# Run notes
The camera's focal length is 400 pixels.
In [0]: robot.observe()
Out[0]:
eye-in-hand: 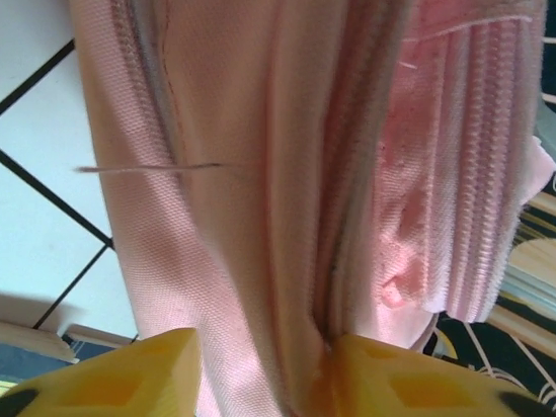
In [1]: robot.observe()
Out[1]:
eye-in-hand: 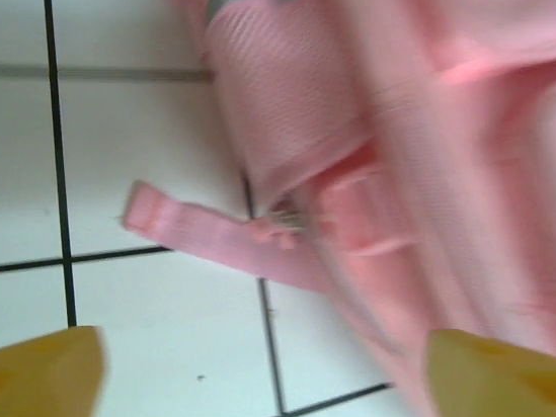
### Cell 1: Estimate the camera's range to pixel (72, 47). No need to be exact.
Approximately 21 centimetres.

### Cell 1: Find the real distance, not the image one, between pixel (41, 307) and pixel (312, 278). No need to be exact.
My estimate is 15 centimetres.

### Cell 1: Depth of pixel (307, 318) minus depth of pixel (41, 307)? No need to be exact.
Roughly 5 centimetres farther from the camera.

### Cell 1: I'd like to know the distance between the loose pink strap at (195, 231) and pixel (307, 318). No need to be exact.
8 centimetres

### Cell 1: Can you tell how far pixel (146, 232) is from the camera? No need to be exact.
Depth: 21 centimetres.

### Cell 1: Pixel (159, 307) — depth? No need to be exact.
Around 21 centimetres.

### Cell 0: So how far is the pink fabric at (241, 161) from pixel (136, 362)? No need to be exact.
Straight line: 4 centimetres.

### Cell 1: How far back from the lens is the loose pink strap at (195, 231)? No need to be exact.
22 centimetres or so.

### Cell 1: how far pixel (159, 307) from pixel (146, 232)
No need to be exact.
4 centimetres or so.

